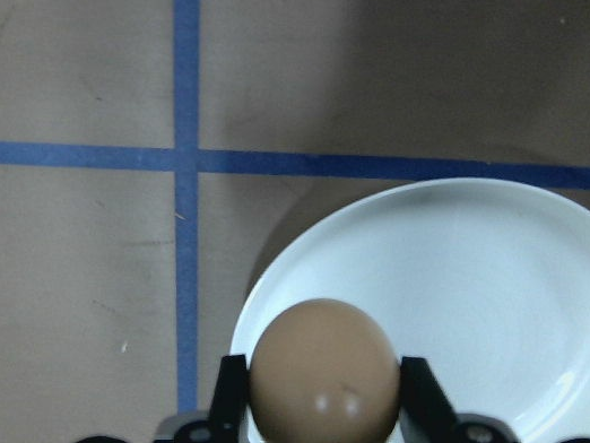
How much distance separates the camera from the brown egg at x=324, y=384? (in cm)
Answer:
Depth: 12.5 cm.
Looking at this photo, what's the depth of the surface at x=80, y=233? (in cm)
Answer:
The depth is 22.4 cm.
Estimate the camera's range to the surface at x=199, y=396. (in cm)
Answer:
25.8 cm from the camera.
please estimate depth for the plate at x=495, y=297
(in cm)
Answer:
The plate at x=495, y=297 sits about 23.3 cm away.
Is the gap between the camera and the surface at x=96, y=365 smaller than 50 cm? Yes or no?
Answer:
yes
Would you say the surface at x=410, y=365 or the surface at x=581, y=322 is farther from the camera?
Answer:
The surface at x=581, y=322 is farther.
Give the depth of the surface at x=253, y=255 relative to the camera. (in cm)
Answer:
About 22.9 cm.
